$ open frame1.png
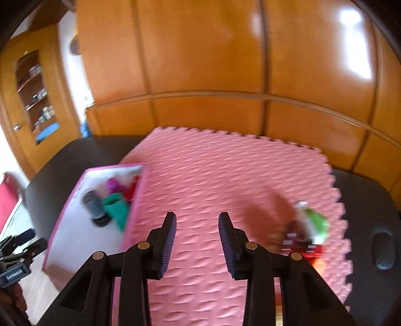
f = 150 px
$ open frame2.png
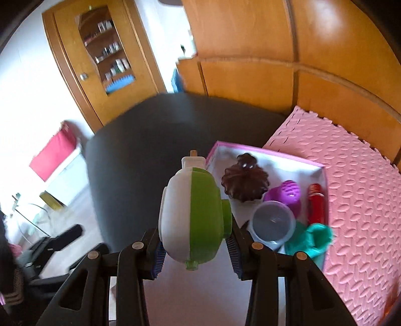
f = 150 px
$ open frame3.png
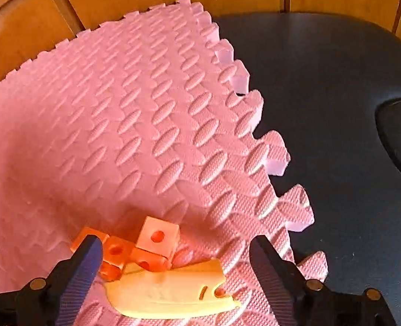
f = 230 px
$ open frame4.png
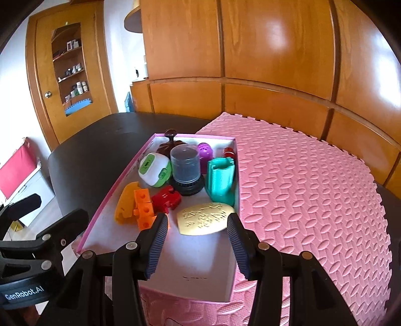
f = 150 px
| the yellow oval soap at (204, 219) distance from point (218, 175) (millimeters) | 62 |
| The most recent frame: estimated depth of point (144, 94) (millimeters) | 701 |
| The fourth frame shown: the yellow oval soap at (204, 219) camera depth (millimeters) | 179 |
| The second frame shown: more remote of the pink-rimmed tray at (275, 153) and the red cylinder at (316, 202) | pink-rimmed tray |
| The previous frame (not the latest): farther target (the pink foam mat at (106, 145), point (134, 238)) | pink foam mat at (106, 145) |
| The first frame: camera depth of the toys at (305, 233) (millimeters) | 178 |
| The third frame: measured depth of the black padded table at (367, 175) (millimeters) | 160 |
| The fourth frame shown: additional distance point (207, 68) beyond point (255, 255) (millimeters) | 391 |
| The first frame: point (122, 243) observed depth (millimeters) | 200 |
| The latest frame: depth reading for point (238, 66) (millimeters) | 405 |
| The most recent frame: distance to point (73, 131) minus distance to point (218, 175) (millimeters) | 1104 |
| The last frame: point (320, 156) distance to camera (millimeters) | 317 |
